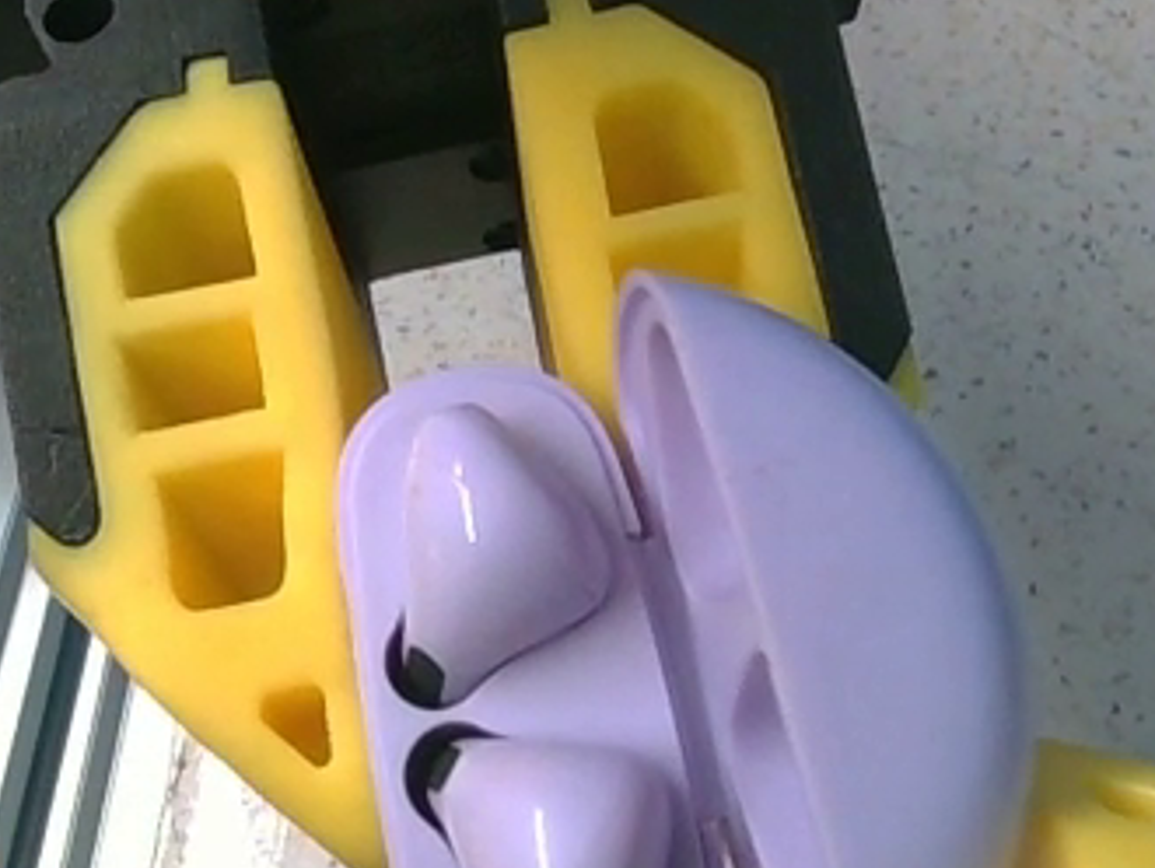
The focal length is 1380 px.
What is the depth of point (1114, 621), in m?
0.310
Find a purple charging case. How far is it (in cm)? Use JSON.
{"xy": [799, 649], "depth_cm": 7.2}
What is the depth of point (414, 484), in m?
0.090
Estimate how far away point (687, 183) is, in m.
0.112
